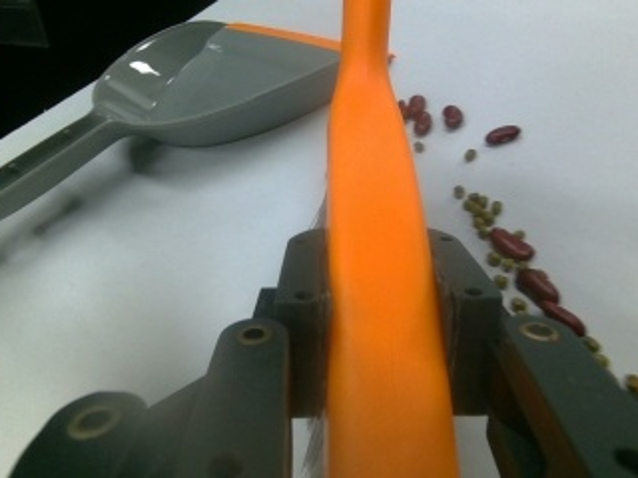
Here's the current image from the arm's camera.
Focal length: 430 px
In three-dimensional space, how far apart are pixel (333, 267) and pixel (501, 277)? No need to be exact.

8cm

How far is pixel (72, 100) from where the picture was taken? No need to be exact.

38cm

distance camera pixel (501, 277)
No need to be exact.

15cm

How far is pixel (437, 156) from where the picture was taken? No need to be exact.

20cm

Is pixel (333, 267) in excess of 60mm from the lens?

Yes

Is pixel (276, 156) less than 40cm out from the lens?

Yes

